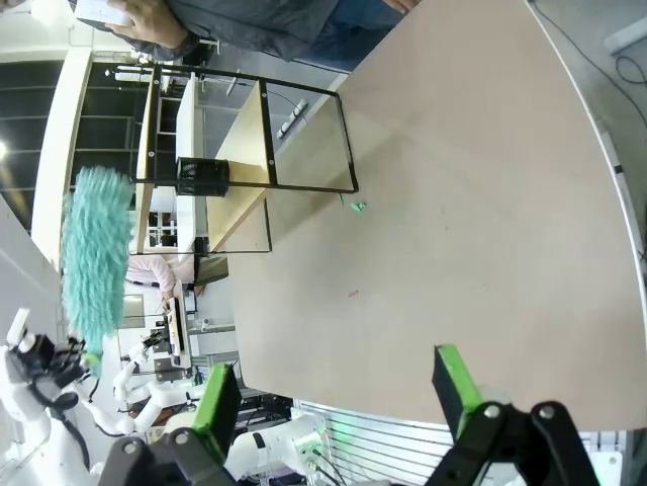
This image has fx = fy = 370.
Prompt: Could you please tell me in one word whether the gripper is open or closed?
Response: Open

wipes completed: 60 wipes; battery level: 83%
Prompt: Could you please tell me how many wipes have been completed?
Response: 60 wipes have been completed.

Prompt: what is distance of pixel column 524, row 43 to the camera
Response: Approximately 32.0 cm.

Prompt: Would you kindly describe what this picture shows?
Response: A gripper with green and black fingers is over a mostly bare beige table, with a wood and black metal shelf, a fluffy teal duster, white robot arms and people around it.

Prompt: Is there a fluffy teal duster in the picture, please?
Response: Yes, there is.

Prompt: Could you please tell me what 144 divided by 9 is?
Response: 144 divided by 9 is 16.

